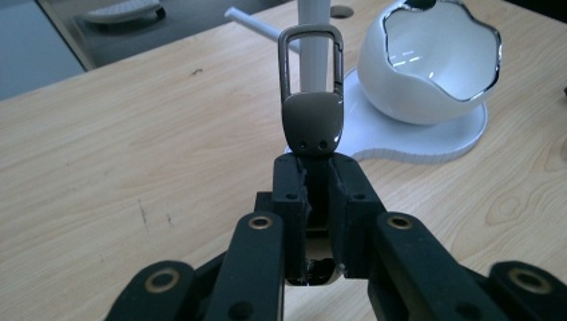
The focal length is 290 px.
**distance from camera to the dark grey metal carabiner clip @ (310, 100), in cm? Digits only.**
10.5

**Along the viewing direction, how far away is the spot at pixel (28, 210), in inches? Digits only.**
11.2

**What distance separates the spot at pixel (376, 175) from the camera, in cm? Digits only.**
29.3

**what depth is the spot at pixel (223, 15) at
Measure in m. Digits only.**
1.683

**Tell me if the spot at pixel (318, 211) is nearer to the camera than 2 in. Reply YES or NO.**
NO.

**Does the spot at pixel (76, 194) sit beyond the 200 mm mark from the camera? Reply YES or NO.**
YES.

